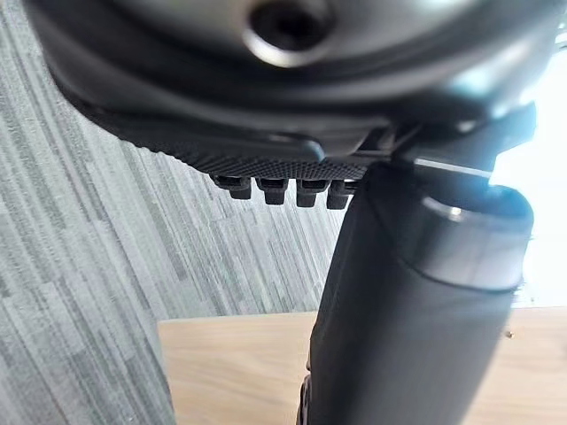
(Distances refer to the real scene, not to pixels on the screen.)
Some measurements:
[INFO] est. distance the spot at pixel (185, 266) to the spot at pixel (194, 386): 0.336 m
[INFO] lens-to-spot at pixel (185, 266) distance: 0.794 m
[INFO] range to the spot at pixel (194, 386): 0.571 m
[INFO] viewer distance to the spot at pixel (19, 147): 0.521 m
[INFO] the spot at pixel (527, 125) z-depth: 0.050 m
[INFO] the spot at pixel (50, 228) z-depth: 0.546 m
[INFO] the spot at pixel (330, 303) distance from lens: 0.065 m
